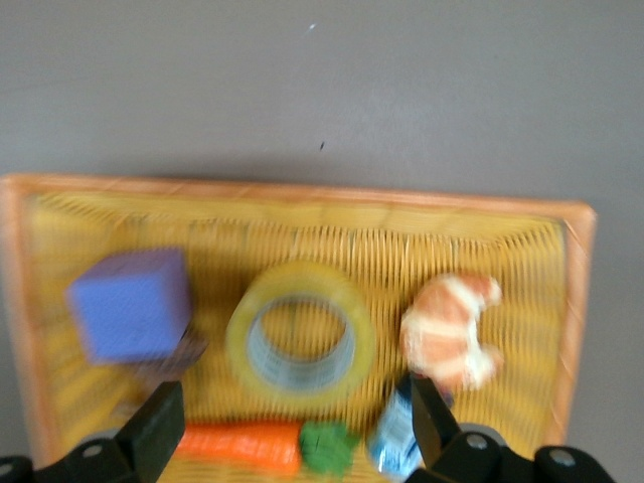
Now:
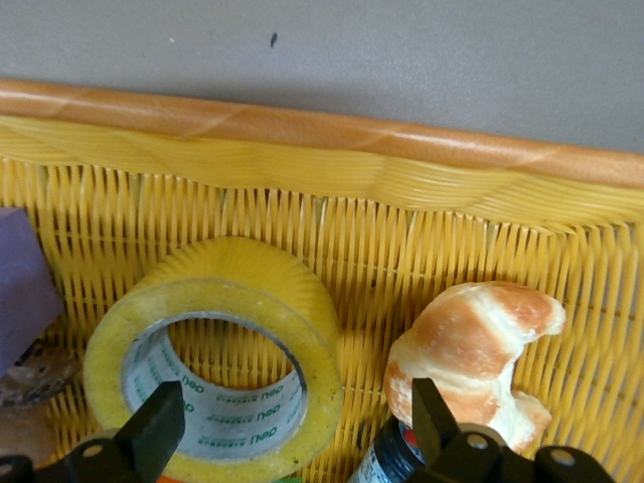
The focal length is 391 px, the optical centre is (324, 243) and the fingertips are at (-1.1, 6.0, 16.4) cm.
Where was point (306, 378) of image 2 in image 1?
[354, 331]
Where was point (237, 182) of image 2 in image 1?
[305, 223]
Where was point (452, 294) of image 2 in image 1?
[435, 280]
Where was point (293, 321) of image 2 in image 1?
[345, 298]
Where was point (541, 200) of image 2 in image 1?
[474, 223]
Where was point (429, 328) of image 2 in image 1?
[423, 301]
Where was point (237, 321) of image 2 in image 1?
[312, 301]
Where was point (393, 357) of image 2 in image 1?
[404, 322]
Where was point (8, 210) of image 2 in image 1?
[172, 249]
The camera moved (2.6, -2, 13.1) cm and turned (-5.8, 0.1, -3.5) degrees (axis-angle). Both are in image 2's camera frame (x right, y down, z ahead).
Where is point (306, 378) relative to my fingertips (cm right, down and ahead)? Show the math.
Match in image 1: (354, 331)
Lens distortion: small
Without the rotation = (354, 331) rotated by (5.8, -0.1, 3.5) degrees = (349, 292)
Shift in y = 292 - 378 = -86 px
Pixels from centre = 292 - 243 = 49 px
Depth = (focal length * move down - pixels from centre * move ahead) / shift = (391 * (-2) - 49 * 13.1) / (-86) = (-782 - 641.9) / (-86) = -1423.9 / (-86) = 16.6 cm
Right of the camera = (x - centre x) * depth / focal length = (306 - 324) * 16.6 / 391 = -0.8 cm
Down from the camera = (y - centre y) * depth / focal length = (378 - 243) * 16.6 / 391 = 5.7 cm
Offset = (right, down, depth) - fingertips = (-0.8, 5.7, 16.6) - (-1.1, 6.0, 16.4) = (0.3, -0.3, 0.2) cm
Between the fingers? yes
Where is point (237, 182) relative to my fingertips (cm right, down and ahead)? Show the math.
Match in image 1: (305, 223)
Lens distortion: small
Without the rotation = (305, 223) rotated by (5.8, -0.1, 3.5) degrees = (307, 182)
Shift in x = 307 - 237 = 70 px
Pixels from centre = 307 - 324 = -17 px
Depth = (focal length * move right - pixels from centre * move ahead) / shift = (391 * 2.6 - (-17) * 13.1) / 70 = (1016.6 - (-222.7)) / 70 = 1239.3 / 70 = 17.7 cm
Right of the camera = (x - centre x) * depth / focal length = (237 - 324) * 17.7 / 391 = -3.9 cm
Down from the camera = (y - centre y) * depth / focal length = (182 - 243) * 17.7 / 391 = -2.8 cm
Offset = (right, down, depth) - fingertips = (-3.9, -2.8, 17.7) - (-1.1, 6.0, 16.4) = (-2.8, -8.8, 1.3) cm
Between the fingers? no
